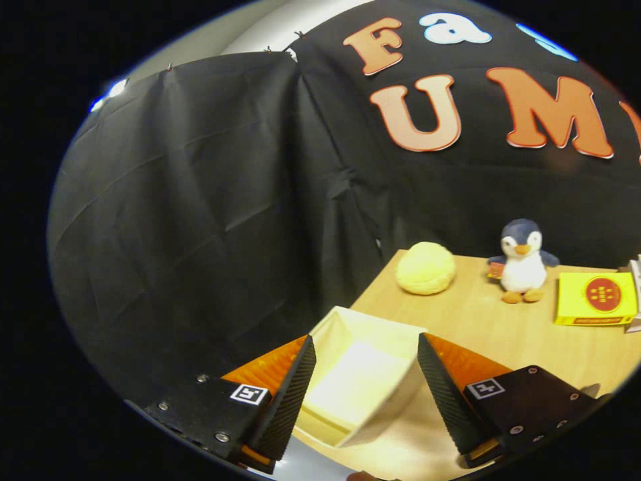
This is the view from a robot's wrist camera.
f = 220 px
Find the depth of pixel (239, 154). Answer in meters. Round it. 0.72
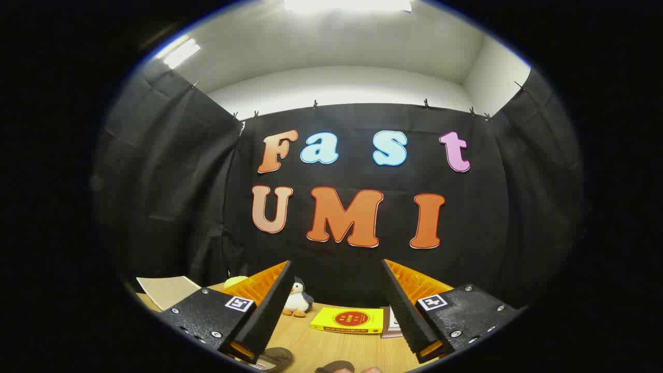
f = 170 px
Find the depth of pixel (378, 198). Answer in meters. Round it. 0.87
